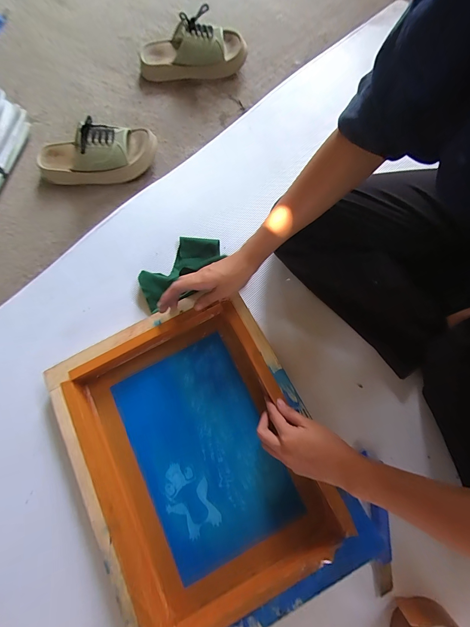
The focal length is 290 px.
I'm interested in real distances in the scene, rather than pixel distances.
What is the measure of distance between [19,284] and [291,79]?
68.1 centimetres

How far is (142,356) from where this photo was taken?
1.575 ft

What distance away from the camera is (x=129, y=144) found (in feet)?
1.937

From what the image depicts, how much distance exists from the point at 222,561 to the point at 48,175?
2.432 feet

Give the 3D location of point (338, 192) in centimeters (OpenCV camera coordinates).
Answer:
(13.1, -15.0, 35.9)

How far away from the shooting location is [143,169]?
23.65 inches

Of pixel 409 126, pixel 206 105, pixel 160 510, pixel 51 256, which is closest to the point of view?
pixel 409 126

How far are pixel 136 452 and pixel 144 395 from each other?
0.263ft

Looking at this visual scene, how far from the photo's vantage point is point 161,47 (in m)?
0.670

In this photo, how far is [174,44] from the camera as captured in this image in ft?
2.175

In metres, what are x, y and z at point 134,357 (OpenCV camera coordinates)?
(-0.161, 0.073, 0.476)

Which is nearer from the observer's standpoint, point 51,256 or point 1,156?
point 51,256

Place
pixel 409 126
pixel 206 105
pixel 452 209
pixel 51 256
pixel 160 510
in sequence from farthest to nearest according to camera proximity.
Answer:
pixel 206 105 > pixel 51 256 > pixel 160 510 > pixel 452 209 > pixel 409 126

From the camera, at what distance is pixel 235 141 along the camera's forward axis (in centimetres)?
58.2

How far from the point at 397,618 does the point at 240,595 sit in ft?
0.655

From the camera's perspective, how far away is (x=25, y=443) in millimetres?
473

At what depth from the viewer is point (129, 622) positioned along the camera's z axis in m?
0.349

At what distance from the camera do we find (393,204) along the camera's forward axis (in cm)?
37.7

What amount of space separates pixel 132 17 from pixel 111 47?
0.107 m

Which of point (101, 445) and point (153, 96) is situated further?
point (153, 96)

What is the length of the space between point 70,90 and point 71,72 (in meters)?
0.055

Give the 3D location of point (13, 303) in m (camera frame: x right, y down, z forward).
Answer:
(-0.376, -0.016, 0.509)

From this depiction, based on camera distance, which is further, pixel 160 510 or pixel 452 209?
pixel 160 510
